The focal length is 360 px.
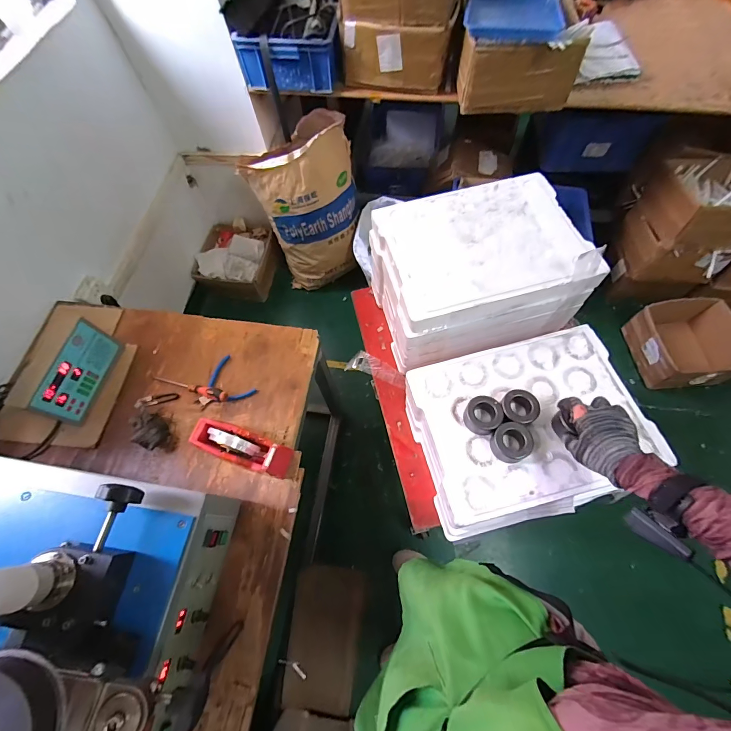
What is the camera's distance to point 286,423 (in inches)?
33.81

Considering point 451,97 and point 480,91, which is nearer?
point 480,91

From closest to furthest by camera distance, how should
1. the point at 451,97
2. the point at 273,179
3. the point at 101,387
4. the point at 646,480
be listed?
1. the point at 646,480
2. the point at 101,387
3. the point at 451,97
4. the point at 273,179

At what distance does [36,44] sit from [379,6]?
89.4 centimetres

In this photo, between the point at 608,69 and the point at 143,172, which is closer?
the point at 608,69

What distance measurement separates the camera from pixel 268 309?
6.029 feet

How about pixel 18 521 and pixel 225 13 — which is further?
pixel 225 13

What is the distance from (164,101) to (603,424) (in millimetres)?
1658

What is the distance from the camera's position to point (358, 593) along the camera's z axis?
124.9cm

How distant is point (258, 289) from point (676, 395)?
1874 mm

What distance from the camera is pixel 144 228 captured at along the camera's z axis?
1.35m

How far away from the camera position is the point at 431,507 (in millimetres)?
721

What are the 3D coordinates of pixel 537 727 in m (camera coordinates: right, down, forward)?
(0.110, 0.231, 0.229)

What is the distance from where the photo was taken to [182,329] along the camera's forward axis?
0.99m

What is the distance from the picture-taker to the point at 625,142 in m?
1.39

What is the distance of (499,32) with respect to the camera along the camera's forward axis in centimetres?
92.0

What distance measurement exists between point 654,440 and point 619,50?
127.8 cm

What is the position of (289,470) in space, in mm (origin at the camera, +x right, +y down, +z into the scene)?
(-172, 236, 808)

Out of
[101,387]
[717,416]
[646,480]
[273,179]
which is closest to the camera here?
[646,480]

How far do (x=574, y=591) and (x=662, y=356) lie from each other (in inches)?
37.03

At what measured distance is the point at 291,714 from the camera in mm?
1004

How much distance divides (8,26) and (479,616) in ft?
5.29

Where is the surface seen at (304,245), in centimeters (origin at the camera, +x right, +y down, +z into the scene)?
(-25.9, -50.9, 152.4)
